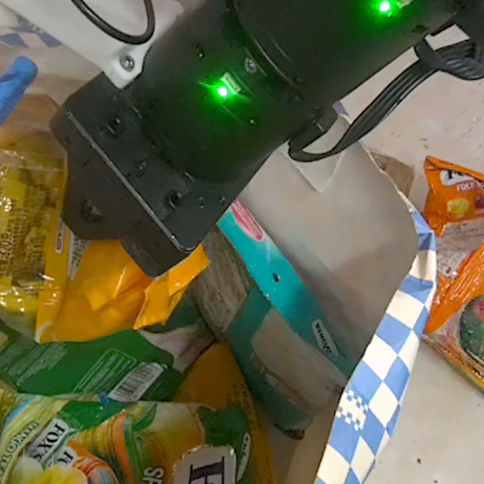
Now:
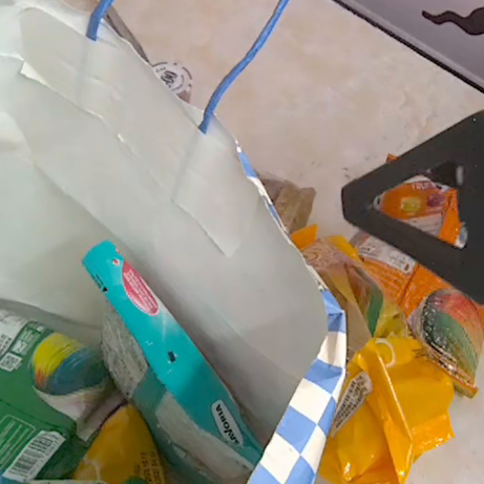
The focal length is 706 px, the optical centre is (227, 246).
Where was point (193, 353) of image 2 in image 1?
[294, 277]
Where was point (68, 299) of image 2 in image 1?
hidden
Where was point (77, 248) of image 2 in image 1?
hidden
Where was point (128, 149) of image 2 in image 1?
hidden
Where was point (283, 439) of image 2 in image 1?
[383, 341]
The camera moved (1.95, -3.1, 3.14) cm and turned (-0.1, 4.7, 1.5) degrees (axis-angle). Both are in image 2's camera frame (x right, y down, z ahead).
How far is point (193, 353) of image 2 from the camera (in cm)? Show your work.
In image 1: (294, 277)
Lens distortion: small, but non-square pixels can throw off triangulation
Depth: about 34.7 cm
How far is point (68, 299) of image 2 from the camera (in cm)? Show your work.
In image 1: hidden, so can't triangulate
Depth: about 46.9 cm
